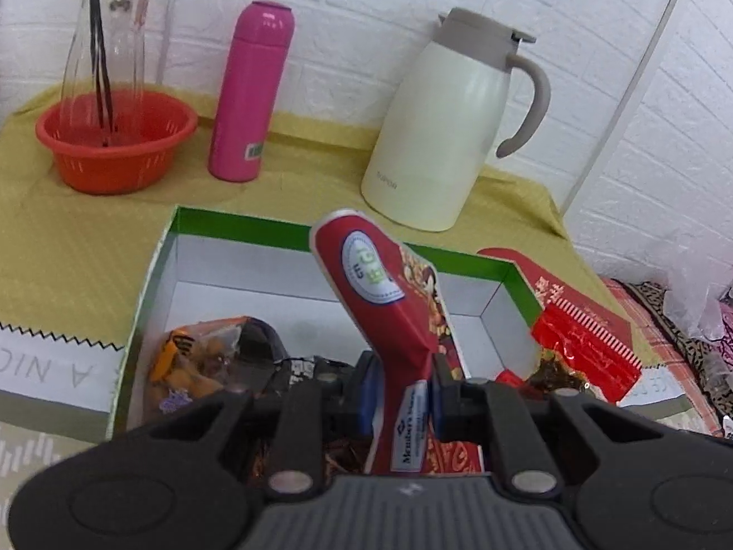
**Question:** Which way, left or right in the image, would the pink bottle @ (x=251, y=90) be shoved if the cream thermos jug were pushed straight into it?
**Answer:** left

**Question:** Is the cream thermos jug's center x pixel coordinate greater than the pink bottle @ (x=251, y=90)'s?
**Answer:** yes

